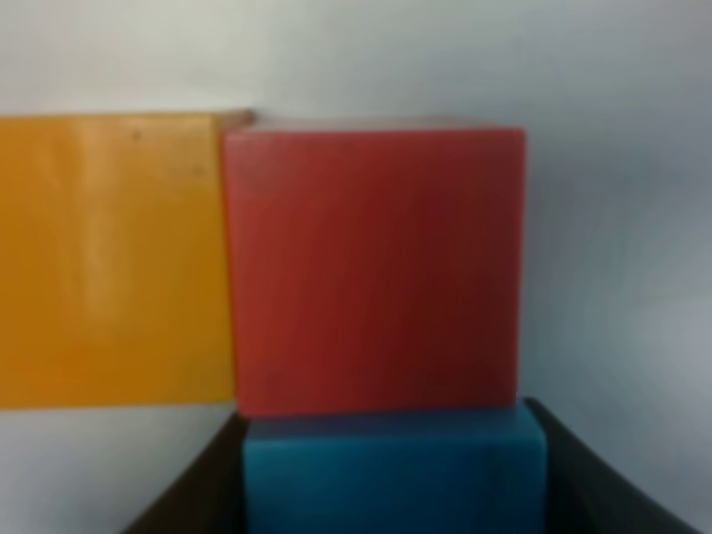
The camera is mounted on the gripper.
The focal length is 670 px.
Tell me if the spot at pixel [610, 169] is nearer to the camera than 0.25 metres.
yes
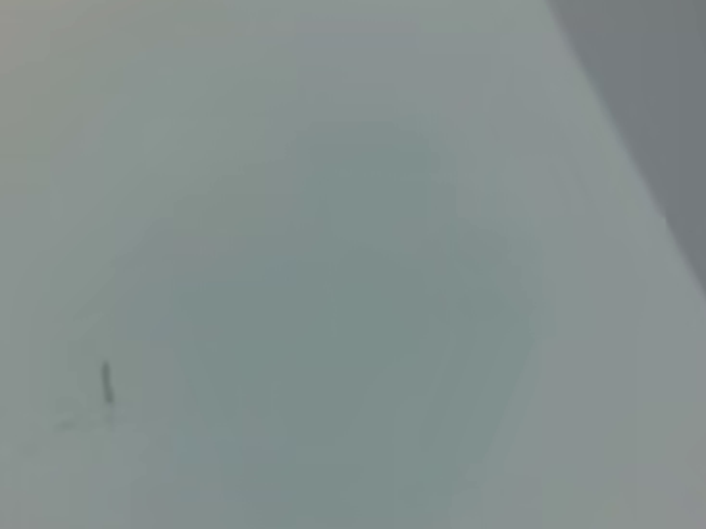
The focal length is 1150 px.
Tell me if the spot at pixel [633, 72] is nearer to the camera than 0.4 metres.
no
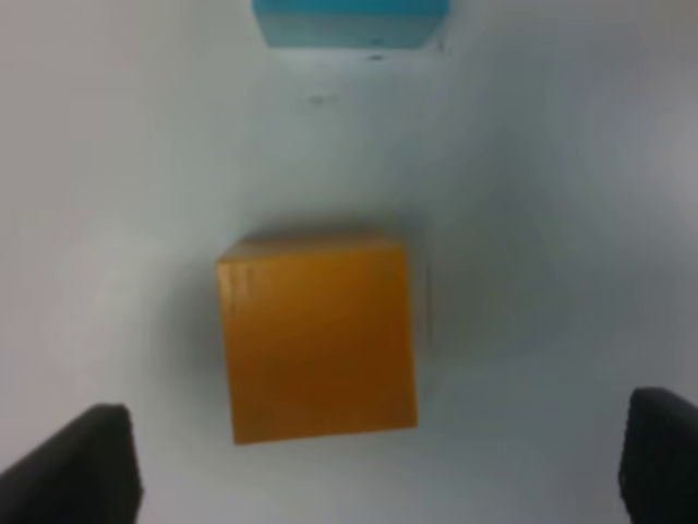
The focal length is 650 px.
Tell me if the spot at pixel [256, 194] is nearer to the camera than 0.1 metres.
no
